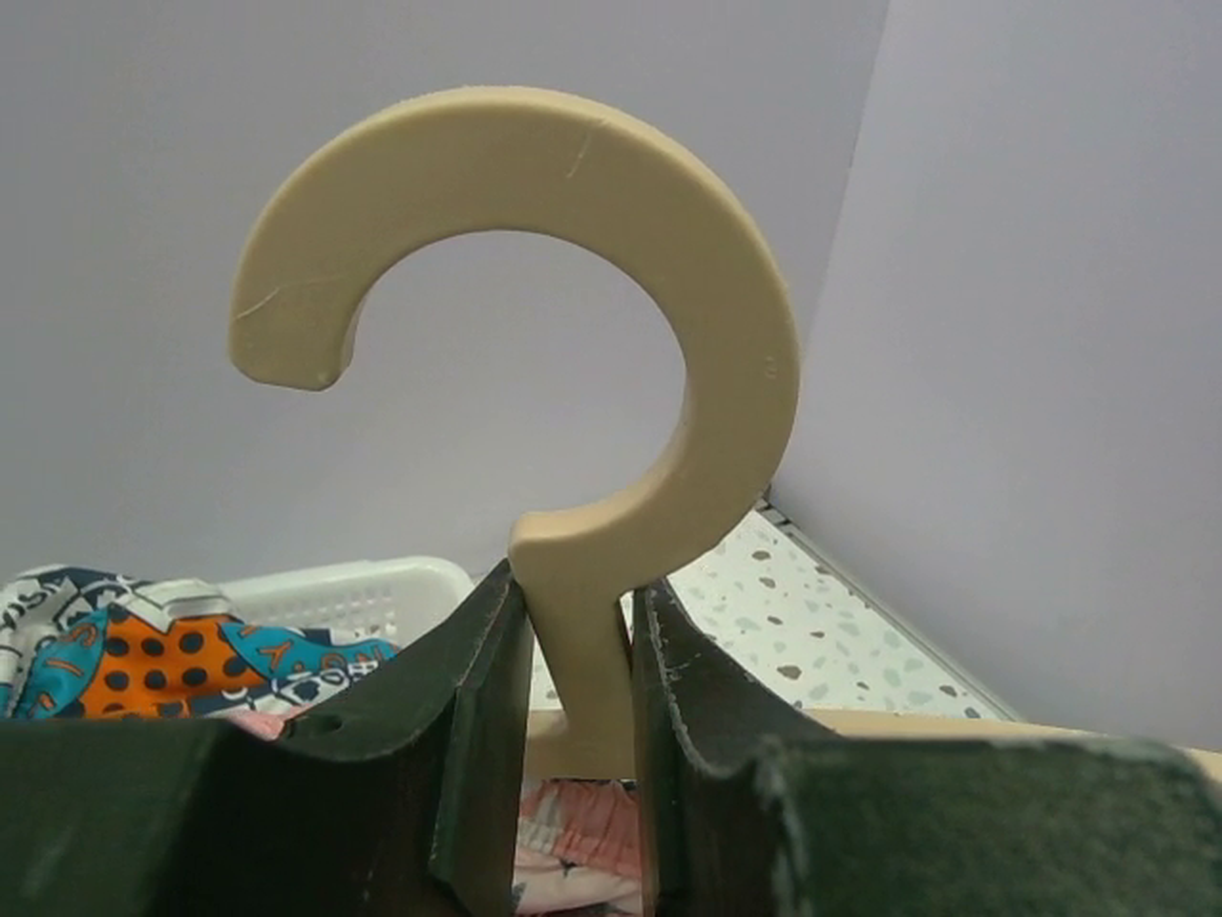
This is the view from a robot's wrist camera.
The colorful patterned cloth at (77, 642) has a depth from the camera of 0.392 m.
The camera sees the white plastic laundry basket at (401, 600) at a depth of 0.515 m.
